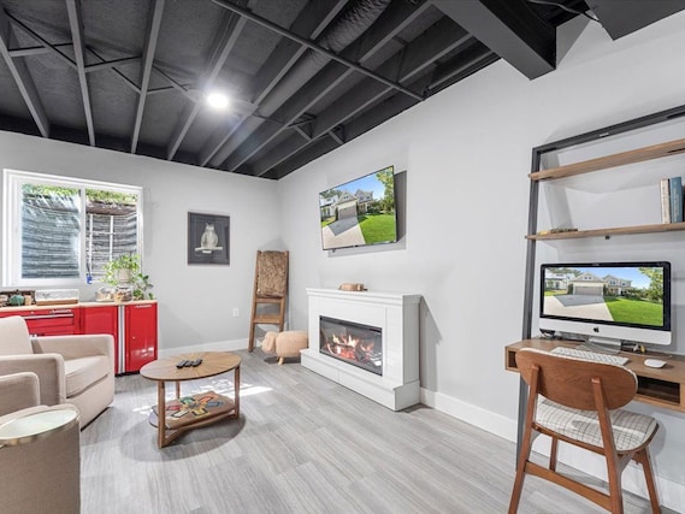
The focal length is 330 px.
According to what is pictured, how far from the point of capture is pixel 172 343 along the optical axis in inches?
175

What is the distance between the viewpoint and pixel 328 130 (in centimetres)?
354

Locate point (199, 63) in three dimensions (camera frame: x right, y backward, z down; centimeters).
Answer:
(-118, -268, -159)

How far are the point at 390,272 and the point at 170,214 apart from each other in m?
3.16

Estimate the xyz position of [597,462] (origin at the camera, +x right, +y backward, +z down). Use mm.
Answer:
(1487, -1969, 1202)

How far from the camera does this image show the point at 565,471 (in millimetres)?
2057

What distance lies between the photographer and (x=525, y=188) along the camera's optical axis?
2.33m

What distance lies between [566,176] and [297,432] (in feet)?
8.41

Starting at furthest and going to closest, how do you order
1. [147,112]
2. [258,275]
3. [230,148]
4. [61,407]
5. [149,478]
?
[258,275] → [230,148] → [147,112] → [149,478] → [61,407]

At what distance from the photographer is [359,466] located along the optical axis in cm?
208

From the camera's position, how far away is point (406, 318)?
9.69 feet

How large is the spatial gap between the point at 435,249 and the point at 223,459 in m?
2.26

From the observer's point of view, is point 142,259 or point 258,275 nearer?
point 142,259

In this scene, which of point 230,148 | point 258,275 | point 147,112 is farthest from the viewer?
point 258,275

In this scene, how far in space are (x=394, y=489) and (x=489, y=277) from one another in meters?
1.55

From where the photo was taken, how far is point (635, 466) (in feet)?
6.04

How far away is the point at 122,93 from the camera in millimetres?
3142

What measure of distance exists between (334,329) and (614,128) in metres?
2.99

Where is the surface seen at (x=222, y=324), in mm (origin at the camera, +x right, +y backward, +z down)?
(-1791, -4867, 1001)

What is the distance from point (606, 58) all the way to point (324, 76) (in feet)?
6.28

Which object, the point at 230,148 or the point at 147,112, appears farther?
the point at 230,148

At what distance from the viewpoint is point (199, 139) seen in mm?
4241

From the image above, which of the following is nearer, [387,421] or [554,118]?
[554,118]
